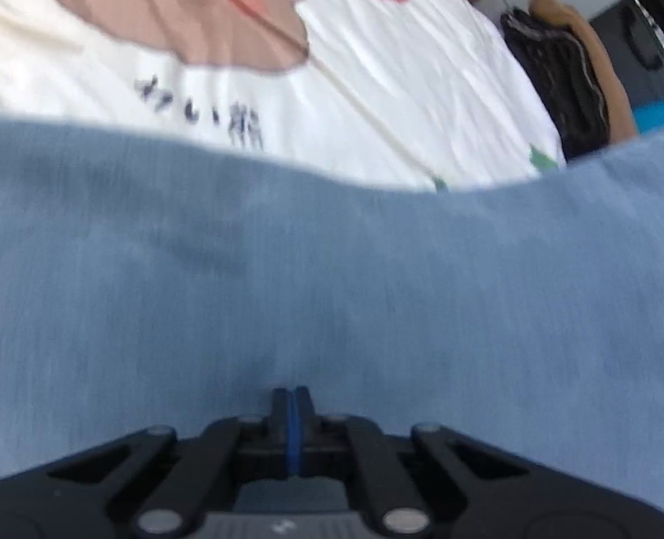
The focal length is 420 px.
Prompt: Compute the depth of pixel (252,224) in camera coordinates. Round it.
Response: 17 centimetres

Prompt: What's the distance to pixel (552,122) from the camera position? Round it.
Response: 43 centimetres

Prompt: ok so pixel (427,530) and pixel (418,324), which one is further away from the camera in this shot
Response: pixel (418,324)

